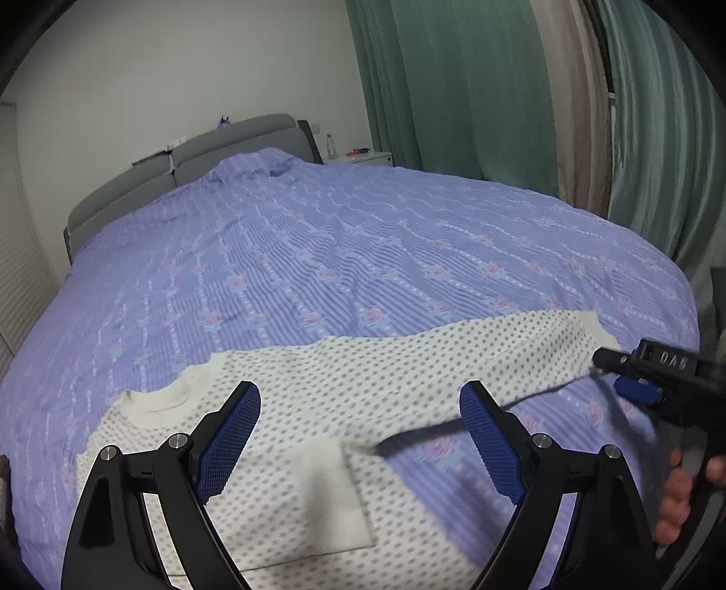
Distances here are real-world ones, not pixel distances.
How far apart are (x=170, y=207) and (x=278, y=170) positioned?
55.1cm

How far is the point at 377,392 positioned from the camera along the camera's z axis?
0.195m

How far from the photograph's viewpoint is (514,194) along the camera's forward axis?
48.4 cm

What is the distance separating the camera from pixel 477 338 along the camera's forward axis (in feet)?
0.706

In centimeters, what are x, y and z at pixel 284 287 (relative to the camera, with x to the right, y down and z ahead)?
(-9.2, -2.4, 32.9)

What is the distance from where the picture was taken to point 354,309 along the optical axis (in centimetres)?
28.2

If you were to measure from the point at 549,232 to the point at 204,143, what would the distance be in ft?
6.142

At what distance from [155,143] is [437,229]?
2029 mm

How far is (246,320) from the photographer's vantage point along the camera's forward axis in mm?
292

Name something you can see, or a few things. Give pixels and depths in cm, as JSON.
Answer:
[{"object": "purple floral bedspread", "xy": [363, 254], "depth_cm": 35.8}]

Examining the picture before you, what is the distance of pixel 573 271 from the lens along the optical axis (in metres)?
0.281

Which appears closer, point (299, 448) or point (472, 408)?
point (472, 408)

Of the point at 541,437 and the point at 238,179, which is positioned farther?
the point at 238,179

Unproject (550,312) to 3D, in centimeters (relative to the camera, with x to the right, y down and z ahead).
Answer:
(18.7, 0.5, 22.9)

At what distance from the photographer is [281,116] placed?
1.522 metres

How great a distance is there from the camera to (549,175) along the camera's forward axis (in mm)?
964

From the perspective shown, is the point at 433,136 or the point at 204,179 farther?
the point at 433,136

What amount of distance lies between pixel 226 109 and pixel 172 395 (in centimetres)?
205.3
